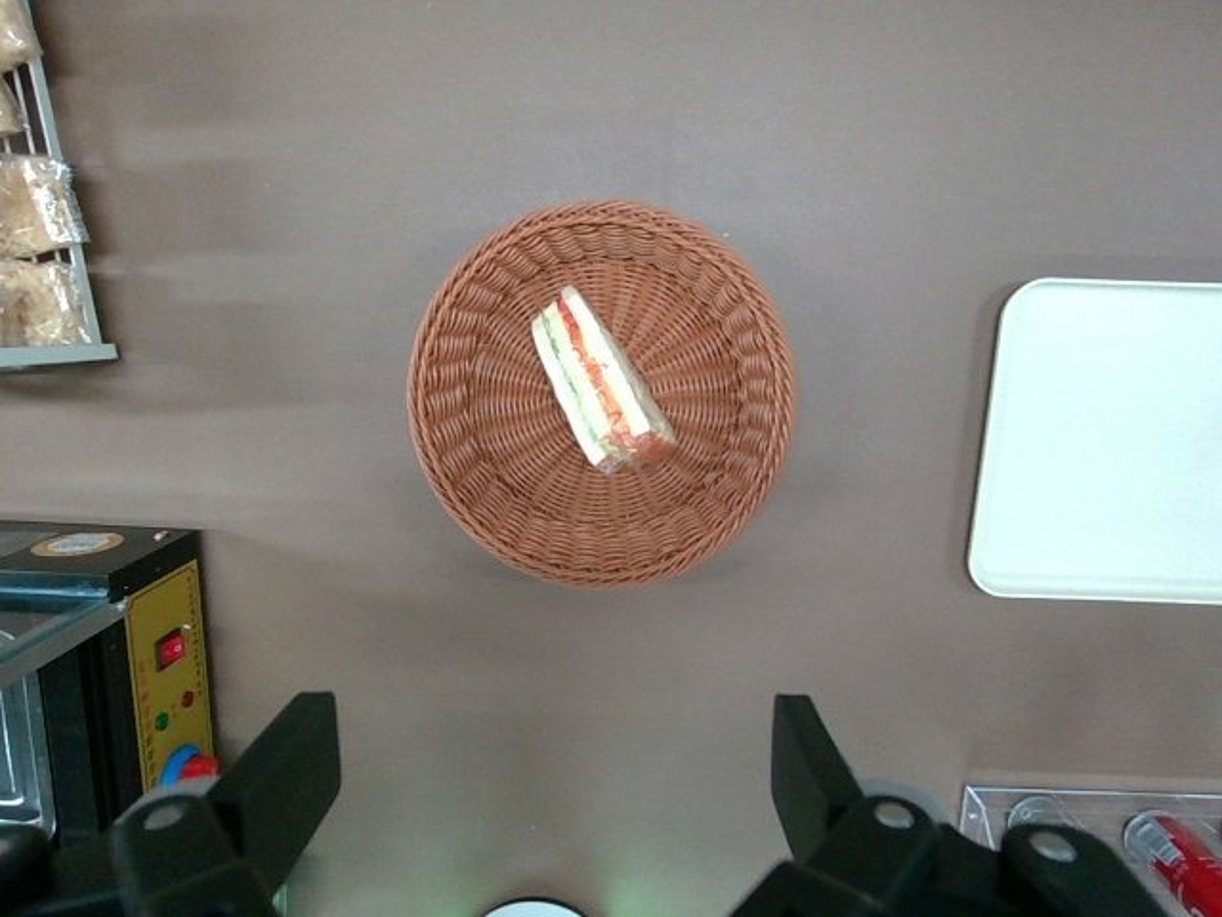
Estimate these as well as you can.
(1) Compared with the round reddish-brown wicker basket near (478, 478), is the sandwich the object that calls for a narrower grip from the robot hand?
Solution: Yes
(2) Claim one: the round reddish-brown wicker basket near (478, 478) is longer than the sandwich. Claim two: the round reddish-brown wicker basket near (478, 478) is shorter than the sandwich. Which one can be accepted, claim two or claim one?
Solution: Claim one
